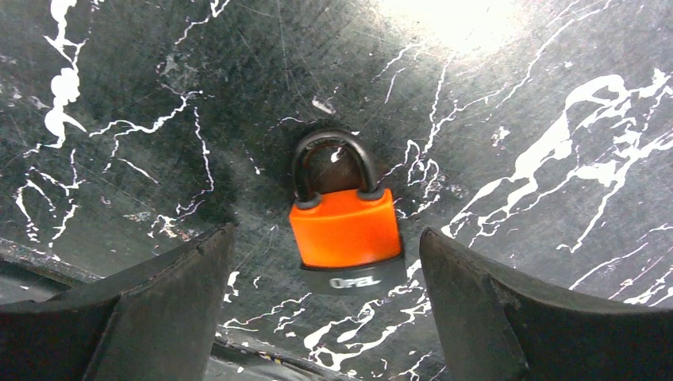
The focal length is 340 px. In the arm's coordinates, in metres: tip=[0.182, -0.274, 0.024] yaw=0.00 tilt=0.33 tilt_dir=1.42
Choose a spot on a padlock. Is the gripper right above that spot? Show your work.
Padlock: pixel (342, 221)
Going straight down, the gripper lands at: (324, 234)
Offset right in the picture ≈ 0.006 m
Offset up in the picture ≈ 0.014 m
Picture right, in the arm's axes = (cos(yaw), sin(yaw)) = (cos(0.00), sin(0.00)) = (1.000, 0.000)
Picture up, in the arm's axes = (-sin(yaw), cos(yaw)) = (0.000, 1.000)
Move = offset right × picture right + offset up × picture up = 0.006 × (1.000, 0.000) + 0.014 × (0.000, 1.000) = (0.006, 0.014) m
Target = tip + move = (0.182, -0.274) + (0.006, 0.014) = (0.188, -0.260) m
Distance to move = √(0.006² + 0.014²) = 0.015 m
Lined up (within 0.02 m)? 0.015 < 0.02, so yes
